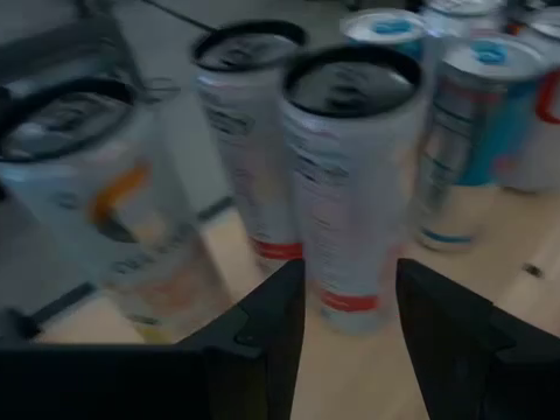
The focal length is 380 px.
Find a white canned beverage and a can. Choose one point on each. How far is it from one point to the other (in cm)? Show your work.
White canned beverage: at (352, 100), depth ≈ 13.3 cm
Can: at (492, 68), depth ≈ 18.3 cm
Gap across the image ≈ 7.9 cm
Depth gap = 18.3 - 13.3 = 5.0 cm
Distance = √(gap across the image² + depth gap²) = √(7.9² + 5.0²) = 9.3 cm
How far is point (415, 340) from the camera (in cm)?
9.0
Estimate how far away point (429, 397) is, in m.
0.08
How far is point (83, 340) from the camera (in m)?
0.24
